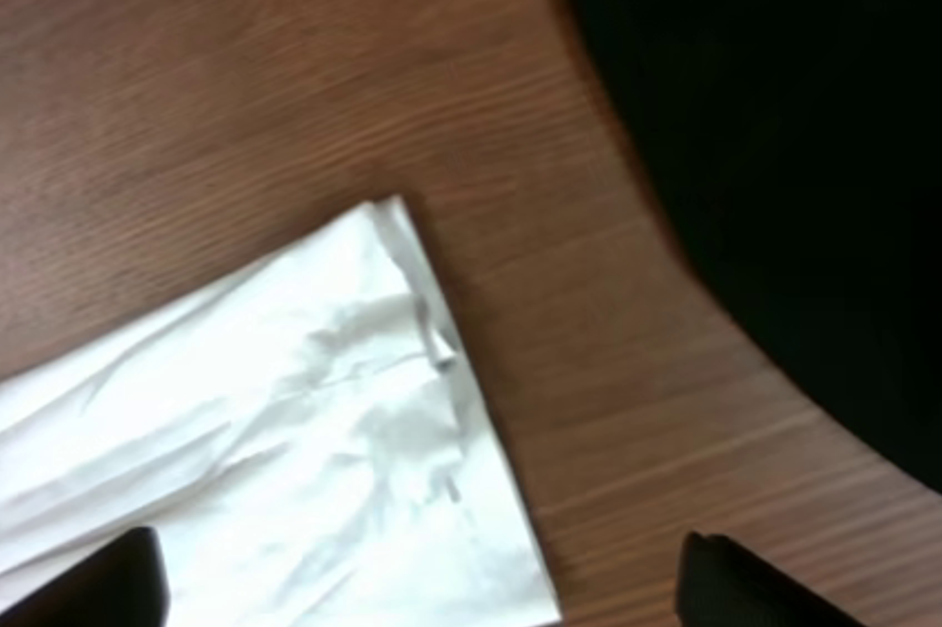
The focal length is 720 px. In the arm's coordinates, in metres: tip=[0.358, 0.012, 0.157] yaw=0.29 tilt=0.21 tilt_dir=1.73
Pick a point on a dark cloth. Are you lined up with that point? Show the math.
Dark cloth: at (872, 61)
Spot straight below the gripper: (427, 293)
Error right in the image ~ 0.145 m
Error up in the image ~ 0.081 m
Image right, in the arm's axes = (cos(yaw), sin(yaw)) = (cos(0.29), sin(0.29)) = (0.958, 0.286)
Image up, in the arm's axes = (-sin(yaw), cos(yaw)) = (-0.286, 0.958)
Move = error right * image right + error up * image up = 0.145 * (0.958, 0.286) + 0.081 * (-0.286, 0.958) = (0.116, 0.119) m
Goal = tip + move = (0.358, 0.012) + (0.116, 0.119) = (0.474, 0.131) m
Length of the move = sqrt(0.116**2 + 0.119**2) = 0.166 m
Lined up (within 0.02 m)? 0.166 >= 0.02, so no
